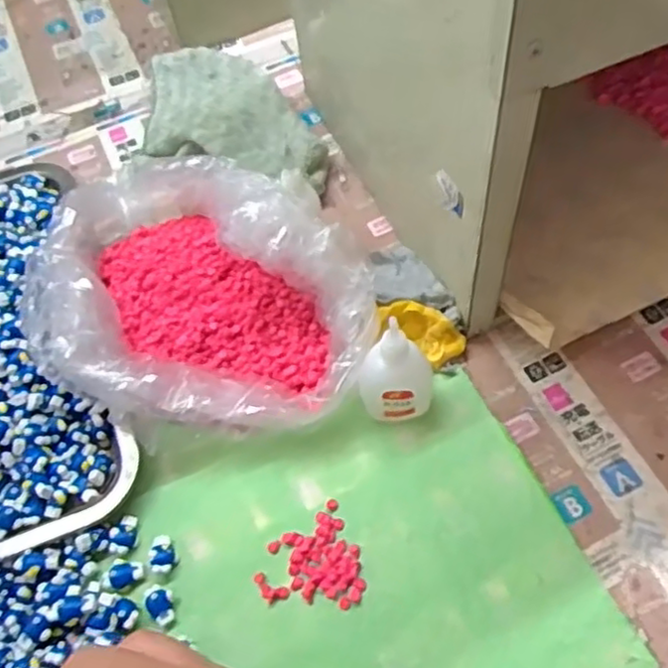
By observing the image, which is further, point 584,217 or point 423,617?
point 584,217

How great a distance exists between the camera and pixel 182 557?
1.413ft

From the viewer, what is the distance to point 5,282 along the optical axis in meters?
0.542

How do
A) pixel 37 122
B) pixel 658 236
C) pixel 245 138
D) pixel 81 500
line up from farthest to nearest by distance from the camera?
pixel 37 122 → pixel 245 138 → pixel 658 236 → pixel 81 500

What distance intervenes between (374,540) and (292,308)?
167mm

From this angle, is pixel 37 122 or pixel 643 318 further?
pixel 37 122

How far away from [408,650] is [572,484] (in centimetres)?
13.8

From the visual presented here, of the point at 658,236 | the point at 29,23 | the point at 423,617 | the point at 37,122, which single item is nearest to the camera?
the point at 423,617

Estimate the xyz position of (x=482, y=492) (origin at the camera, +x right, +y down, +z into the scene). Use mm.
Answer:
(91, 97, 423)

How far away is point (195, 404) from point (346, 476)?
10.5 centimetres

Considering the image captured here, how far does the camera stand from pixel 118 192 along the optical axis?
57.7 cm

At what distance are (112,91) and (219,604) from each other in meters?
0.503

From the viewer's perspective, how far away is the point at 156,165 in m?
0.545

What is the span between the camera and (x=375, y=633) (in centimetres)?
39.1

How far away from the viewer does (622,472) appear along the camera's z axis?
42.3 centimetres

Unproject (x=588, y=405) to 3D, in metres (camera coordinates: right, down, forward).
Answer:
(0.167, 0.047, 0.449)

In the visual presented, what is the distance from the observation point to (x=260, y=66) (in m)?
0.651

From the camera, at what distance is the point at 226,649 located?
1.310 ft

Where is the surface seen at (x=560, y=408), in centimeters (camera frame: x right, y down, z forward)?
(14.8, 4.9, 44.9)

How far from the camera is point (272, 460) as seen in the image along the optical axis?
0.458 metres

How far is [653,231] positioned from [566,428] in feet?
0.562

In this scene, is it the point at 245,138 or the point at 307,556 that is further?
the point at 245,138

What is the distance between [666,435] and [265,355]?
0.265 m
